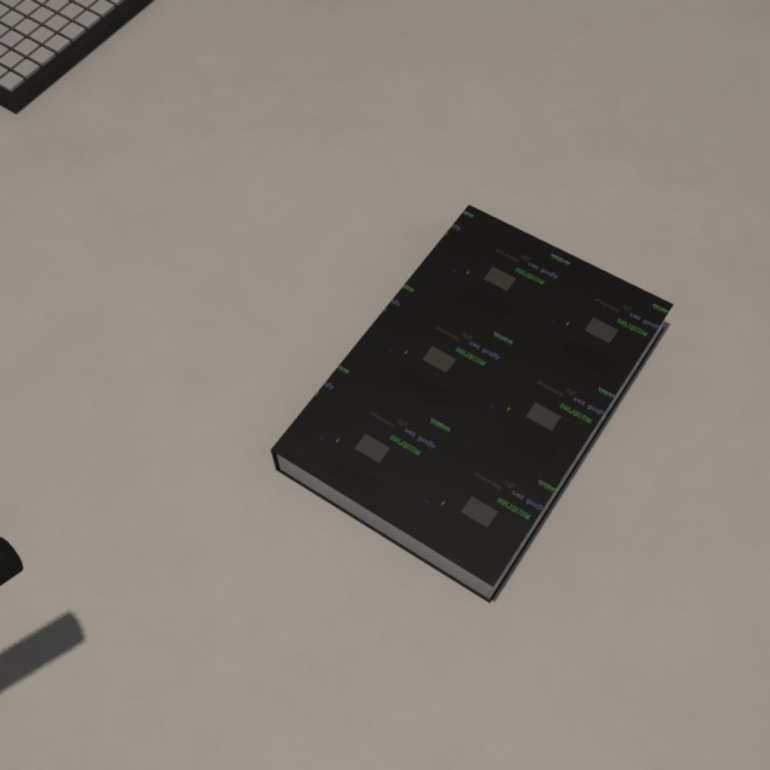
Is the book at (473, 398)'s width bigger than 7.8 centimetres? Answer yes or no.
yes
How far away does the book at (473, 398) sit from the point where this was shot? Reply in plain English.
I'd say 67.5 centimetres.
